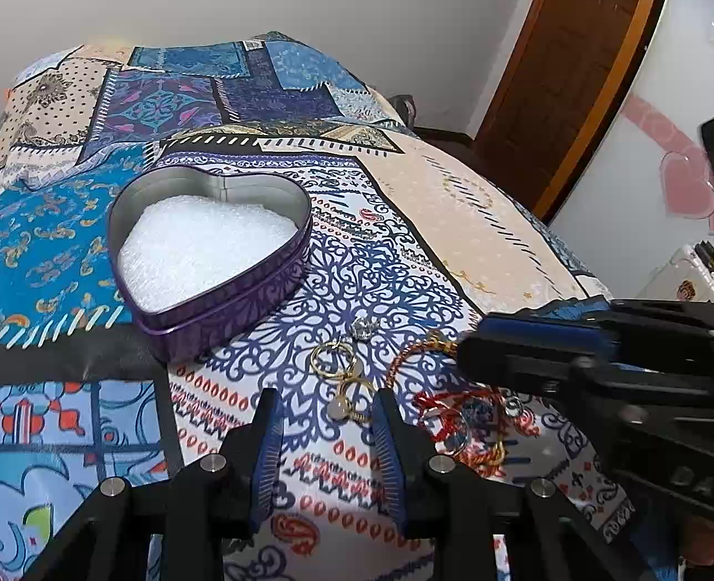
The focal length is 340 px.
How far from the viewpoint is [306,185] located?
0.776 ft

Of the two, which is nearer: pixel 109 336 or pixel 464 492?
pixel 464 492

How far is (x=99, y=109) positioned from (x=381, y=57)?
1461mm

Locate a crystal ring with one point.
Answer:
(362, 329)

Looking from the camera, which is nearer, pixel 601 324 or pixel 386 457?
pixel 386 457

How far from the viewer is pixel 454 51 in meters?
1.507

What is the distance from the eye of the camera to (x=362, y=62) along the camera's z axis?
4.565 feet

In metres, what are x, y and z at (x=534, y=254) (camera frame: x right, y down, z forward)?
(0.151, -0.032, 0.262)

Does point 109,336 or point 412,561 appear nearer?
point 412,561

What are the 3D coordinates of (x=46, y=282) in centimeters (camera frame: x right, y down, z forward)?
(-16.8, -0.8, 12.8)

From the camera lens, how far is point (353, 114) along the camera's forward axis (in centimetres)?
54.3

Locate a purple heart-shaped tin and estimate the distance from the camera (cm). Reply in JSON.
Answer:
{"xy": [217, 319], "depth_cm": 12.3}

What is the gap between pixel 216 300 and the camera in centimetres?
11.7

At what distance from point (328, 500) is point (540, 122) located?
1993 millimetres

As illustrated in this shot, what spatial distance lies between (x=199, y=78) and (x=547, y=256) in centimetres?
60.1

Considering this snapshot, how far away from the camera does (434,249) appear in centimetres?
22.5

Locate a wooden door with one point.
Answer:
(578, 66)

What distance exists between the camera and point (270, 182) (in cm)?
16.5

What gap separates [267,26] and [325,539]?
1.553 m

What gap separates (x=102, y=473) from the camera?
83 mm

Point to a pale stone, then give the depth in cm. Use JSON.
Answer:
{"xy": [338, 408], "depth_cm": 12.4}
